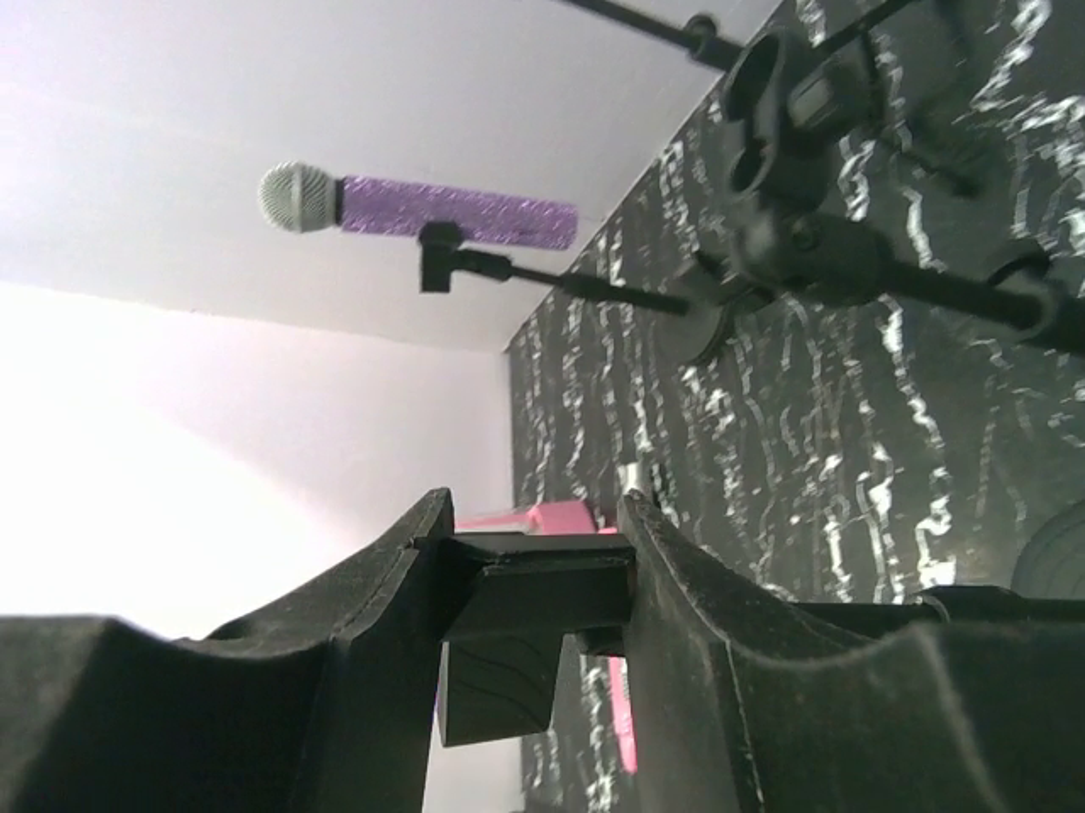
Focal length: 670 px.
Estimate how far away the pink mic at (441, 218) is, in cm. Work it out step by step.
True size ~ 24.0 cm
Opposite edges: (259, 191), (574, 239)
Apparent size = sqrt((574 - 259)**2 + (239 - 191)**2) = 319 px
Distance = focal length * true size / apparent size = 670 * 24.0 / 319 = 50.4 cm
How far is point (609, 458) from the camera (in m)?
0.79
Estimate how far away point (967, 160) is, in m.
0.41
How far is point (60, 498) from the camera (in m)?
0.88
